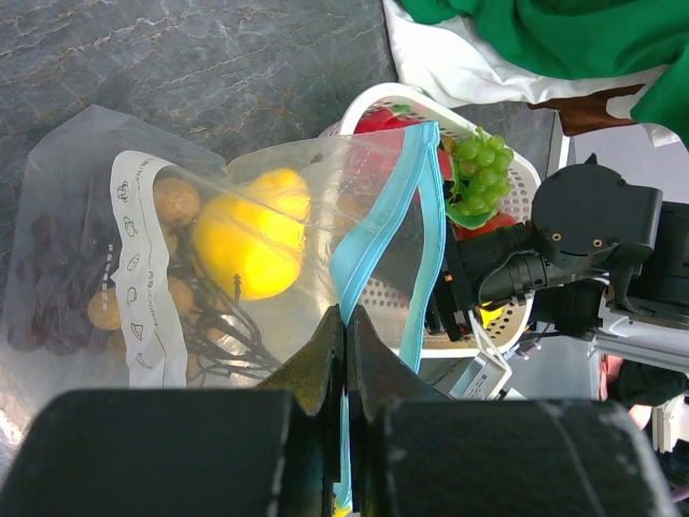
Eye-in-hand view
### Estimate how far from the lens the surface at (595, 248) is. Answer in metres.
0.252

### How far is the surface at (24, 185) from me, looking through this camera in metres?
0.274

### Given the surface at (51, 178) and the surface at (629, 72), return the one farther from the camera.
surface at (629, 72)

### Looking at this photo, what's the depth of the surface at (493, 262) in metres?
0.327

